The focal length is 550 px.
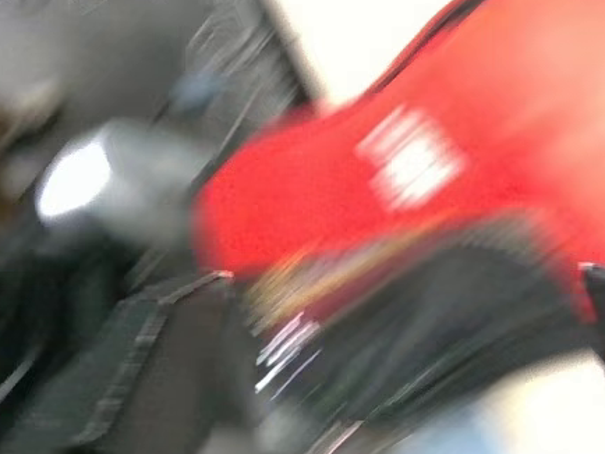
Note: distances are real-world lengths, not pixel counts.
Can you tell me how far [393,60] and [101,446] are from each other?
216 mm

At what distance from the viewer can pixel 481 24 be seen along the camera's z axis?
22.7 centimetres

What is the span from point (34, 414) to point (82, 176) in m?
0.389

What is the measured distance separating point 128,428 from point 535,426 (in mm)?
157

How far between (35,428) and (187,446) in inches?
1.13

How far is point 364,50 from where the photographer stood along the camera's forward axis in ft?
0.819

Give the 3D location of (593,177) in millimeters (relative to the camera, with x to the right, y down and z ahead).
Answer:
(109, -19, 198)

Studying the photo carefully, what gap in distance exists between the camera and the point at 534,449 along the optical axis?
17.6 cm

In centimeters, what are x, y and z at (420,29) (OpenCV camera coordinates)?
(5.3, -8.8, 24.3)

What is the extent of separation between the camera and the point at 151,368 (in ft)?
0.232

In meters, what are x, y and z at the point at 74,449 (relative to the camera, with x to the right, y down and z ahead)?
(-0.023, 0.022, 0.057)

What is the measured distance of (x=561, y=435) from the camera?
175 millimetres

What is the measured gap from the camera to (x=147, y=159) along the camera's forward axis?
0.458 m

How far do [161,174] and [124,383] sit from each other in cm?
40.9

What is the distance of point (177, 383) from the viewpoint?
3.14 inches

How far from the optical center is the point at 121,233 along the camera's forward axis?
413 millimetres

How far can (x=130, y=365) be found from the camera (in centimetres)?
6.8
